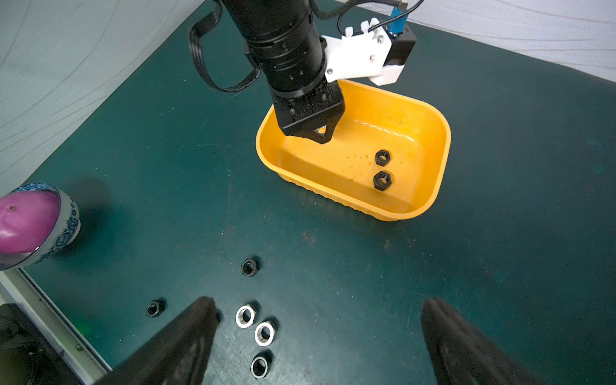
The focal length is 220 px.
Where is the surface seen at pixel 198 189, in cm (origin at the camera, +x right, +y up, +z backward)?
(-19.0, -0.1, -35.7)

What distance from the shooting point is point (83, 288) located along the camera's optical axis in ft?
1.024

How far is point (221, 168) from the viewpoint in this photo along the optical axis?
1.209 feet

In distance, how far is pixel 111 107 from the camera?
44.1 cm

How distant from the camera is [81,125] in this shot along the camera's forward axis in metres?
0.429

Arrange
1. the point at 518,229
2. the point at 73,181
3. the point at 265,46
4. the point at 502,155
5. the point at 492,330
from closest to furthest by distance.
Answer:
the point at 265,46 → the point at 492,330 → the point at 518,229 → the point at 502,155 → the point at 73,181

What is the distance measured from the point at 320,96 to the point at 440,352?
0.651ft

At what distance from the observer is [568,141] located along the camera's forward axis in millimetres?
336

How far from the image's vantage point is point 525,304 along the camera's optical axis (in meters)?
0.263

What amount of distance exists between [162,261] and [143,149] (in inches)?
8.13

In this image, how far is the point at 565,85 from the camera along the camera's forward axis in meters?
0.373

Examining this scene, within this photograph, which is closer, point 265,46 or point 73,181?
point 265,46

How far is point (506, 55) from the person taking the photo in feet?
1.342

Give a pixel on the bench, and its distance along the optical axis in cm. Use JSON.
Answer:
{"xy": [366, 283], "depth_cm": 28.6}

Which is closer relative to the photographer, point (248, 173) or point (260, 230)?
point (260, 230)

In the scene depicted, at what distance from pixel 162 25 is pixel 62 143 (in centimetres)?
31.1

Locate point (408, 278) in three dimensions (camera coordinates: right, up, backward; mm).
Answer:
(124, -111, -284)

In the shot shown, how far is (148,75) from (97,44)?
0.279ft
